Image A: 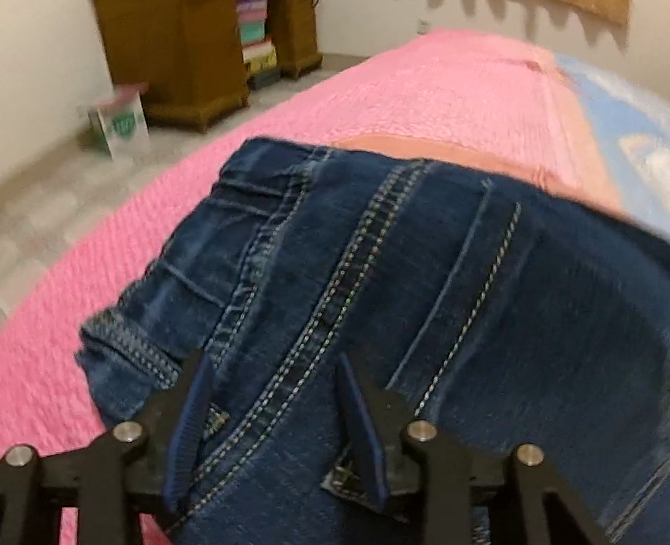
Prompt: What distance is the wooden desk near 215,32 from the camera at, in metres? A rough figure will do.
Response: 1.24m

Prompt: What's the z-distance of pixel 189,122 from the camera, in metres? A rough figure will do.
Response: 1.45m

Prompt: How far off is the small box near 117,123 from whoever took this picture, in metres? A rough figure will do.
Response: 1.27m

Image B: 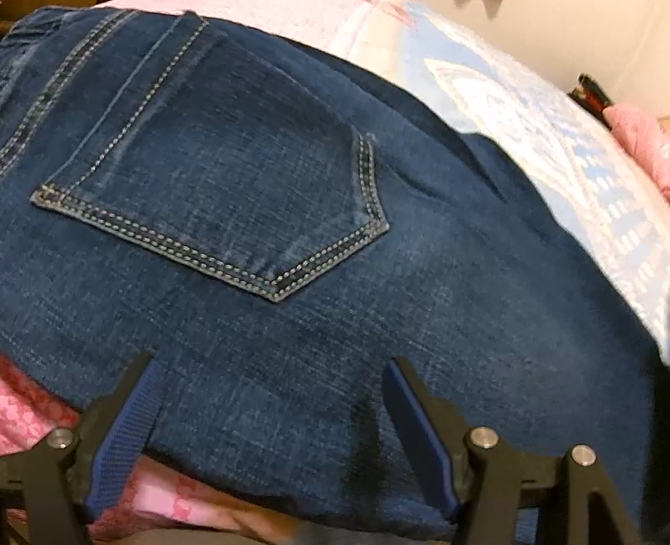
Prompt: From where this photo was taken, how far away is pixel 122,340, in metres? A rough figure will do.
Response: 0.15m

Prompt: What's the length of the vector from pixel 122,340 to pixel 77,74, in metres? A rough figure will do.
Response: 0.18m

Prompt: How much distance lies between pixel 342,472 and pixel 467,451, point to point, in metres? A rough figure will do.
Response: 0.12m

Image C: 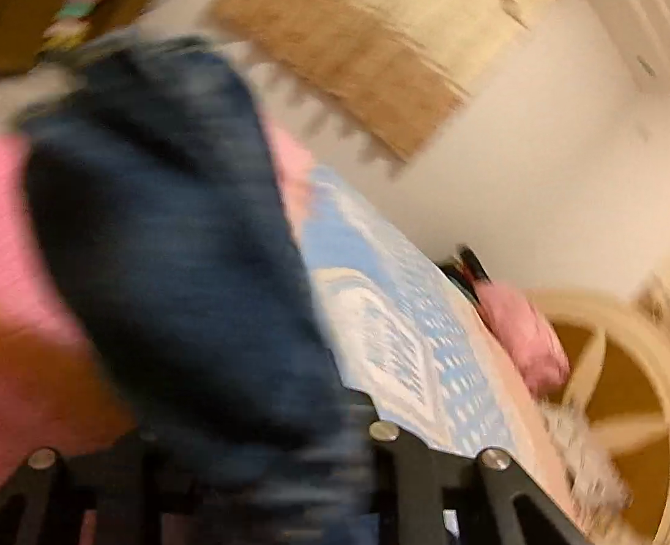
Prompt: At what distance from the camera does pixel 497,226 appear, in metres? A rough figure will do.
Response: 2.46m

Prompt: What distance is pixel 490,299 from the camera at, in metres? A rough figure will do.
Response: 1.72m

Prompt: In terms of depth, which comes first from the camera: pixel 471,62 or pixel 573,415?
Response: pixel 573,415

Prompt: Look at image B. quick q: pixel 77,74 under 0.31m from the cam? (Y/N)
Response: Y

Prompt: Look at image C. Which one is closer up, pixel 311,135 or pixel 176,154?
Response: pixel 176,154

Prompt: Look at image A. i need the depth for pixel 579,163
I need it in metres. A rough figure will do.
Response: 0.28m

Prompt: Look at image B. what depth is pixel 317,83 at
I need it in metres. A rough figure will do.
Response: 0.25m

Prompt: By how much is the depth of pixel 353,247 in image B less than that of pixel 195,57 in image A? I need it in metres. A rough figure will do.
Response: 1.00m

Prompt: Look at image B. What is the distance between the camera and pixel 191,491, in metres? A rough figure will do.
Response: 0.17m

